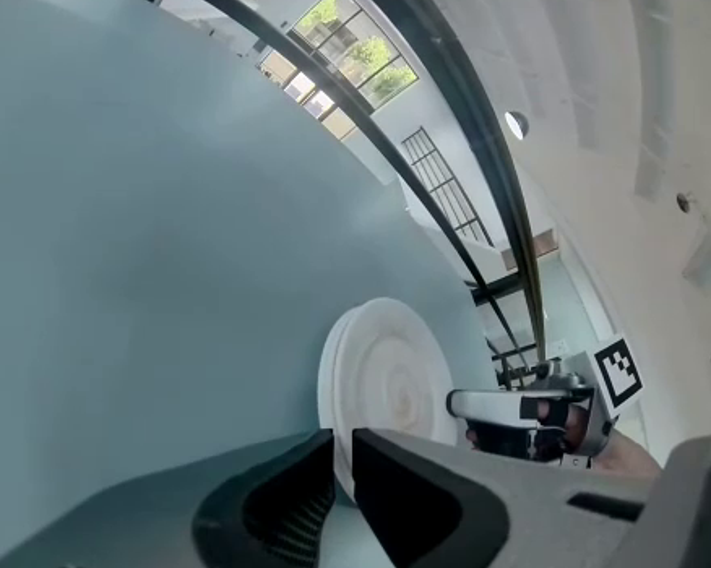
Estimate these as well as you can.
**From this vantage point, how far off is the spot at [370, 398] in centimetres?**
14.4 centimeters

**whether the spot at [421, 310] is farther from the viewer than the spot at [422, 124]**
No

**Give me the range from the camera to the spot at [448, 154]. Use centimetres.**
608.6 centimeters

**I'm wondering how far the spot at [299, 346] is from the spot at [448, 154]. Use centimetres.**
734.4 centimeters

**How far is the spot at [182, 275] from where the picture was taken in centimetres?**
9.9 centimeters

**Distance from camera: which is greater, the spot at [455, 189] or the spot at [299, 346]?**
The spot at [455, 189]

